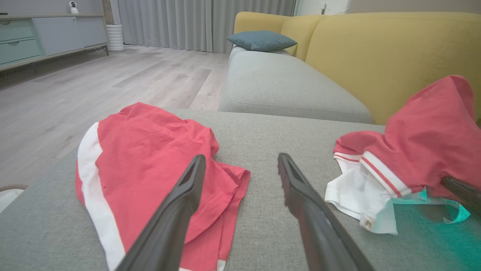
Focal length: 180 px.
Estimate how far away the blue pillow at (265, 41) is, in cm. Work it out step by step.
True size ≈ 65.2 cm
Endpoints: (227, 38), (297, 44)
Size in the image = √((297 − 227)² + (44 − 38)²) = 70 px
Distance from the camera = focal length × true size / size in the image = 180 × 65.2 / 70 = 167.7 cm
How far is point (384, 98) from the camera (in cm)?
66.0
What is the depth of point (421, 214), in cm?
22.6
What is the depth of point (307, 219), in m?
0.069
